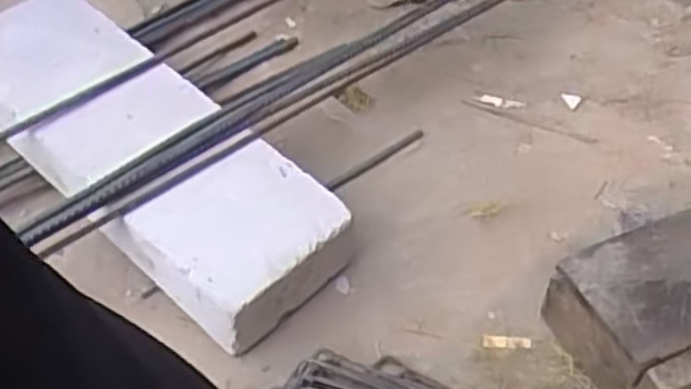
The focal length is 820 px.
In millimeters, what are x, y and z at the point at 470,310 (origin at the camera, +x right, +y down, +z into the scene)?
(158, 146, 1045)

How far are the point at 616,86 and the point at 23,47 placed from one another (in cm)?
94.8

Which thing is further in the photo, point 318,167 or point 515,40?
point 515,40

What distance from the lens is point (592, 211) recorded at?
3.752ft

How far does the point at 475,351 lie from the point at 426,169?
0.295 m

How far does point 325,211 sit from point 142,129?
30.2 centimetres

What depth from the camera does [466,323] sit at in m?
1.038

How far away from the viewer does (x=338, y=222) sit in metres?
1.020

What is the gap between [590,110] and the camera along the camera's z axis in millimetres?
1303

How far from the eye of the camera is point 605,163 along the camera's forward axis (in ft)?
3.999

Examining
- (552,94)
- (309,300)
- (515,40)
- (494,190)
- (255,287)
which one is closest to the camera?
(255,287)

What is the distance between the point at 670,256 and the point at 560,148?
13.65 inches

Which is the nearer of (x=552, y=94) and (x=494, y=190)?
(x=494, y=190)

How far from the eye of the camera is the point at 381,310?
1.055 m

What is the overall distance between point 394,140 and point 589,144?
30.4 centimetres

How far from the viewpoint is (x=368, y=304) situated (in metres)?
1.062

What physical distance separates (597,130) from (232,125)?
1.847ft

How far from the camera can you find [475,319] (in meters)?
1.038

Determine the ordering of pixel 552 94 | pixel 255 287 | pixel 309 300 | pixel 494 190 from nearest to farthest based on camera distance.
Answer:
pixel 255 287
pixel 309 300
pixel 494 190
pixel 552 94

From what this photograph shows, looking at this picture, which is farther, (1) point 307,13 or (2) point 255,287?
(1) point 307,13

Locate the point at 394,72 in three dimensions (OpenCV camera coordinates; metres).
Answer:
(0.084, -0.208, 1.394)

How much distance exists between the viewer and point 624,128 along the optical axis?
1.267 metres

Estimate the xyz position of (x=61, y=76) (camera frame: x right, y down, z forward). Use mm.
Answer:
(-427, -179, 1255)
